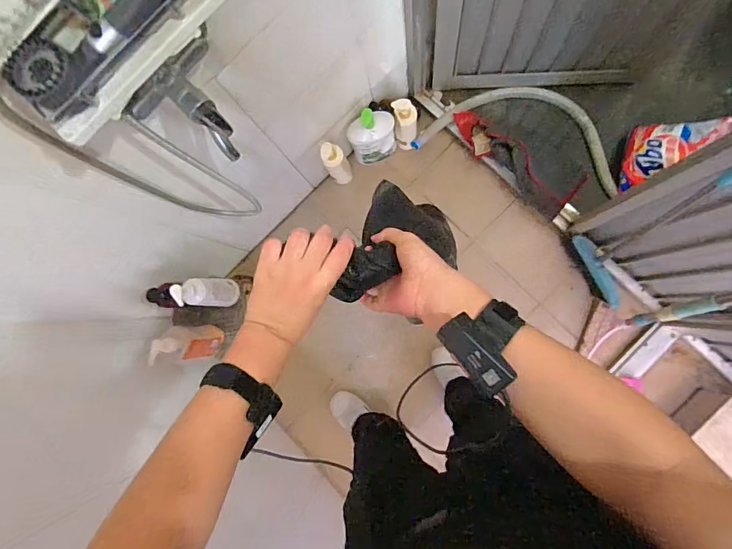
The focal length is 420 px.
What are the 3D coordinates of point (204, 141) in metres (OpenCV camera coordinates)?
(-0.347, -0.288, 0.906)

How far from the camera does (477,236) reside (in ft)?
4.868

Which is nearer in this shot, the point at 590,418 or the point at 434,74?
the point at 590,418

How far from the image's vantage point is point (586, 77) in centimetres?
132.8

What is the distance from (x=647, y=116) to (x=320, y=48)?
48.05 inches

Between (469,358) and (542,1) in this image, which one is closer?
(469,358)

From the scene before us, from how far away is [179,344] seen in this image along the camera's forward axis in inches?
41.84

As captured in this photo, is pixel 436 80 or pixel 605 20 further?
pixel 436 80

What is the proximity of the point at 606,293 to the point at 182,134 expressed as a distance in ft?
4.133

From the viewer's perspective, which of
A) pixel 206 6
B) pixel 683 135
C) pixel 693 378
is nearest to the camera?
pixel 206 6

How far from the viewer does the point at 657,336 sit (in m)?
1.340

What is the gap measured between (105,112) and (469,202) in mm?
1178

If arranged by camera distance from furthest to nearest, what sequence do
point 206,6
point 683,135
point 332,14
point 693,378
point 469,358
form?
1. point 693,378
2. point 683,135
3. point 332,14
4. point 206,6
5. point 469,358

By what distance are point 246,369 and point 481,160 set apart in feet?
4.097

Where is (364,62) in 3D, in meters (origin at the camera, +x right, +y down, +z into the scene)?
(-0.004, -0.603, 1.167)

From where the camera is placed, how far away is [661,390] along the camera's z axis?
135.5 cm

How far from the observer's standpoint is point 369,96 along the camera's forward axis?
4.311ft

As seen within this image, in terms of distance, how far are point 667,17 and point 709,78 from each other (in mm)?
426

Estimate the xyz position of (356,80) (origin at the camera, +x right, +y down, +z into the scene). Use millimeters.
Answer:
(-26, -573, 1216)

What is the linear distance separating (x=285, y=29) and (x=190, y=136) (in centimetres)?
29.2

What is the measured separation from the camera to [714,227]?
0.924 meters

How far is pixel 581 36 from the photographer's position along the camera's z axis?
1.195 meters

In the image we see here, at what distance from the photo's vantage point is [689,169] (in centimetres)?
78.6
